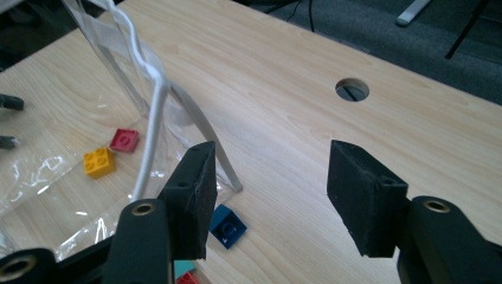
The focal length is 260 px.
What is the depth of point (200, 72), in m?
0.439
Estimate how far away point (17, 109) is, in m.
0.425
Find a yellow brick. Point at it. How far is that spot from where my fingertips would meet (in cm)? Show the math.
Where the fingertips would meet: at (270, 161), depth ≈ 11.2 cm
Yellow brick: at (98, 159), depth ≈ 33.6 cm
Forward = object depth - fingertip depth = 33.6 - 11.2 = 22.4 cm
Right of the fingertips ≈ -20.8 cm
Down from the fingertips ≈ 1.3 cm
Distance = sqrt(forward^2 + right^2 + down^2) = sqrt(22.4^2 + (-20.8)^2 + 1.3^2) = 30.6 cm
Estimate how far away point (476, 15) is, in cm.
117.1
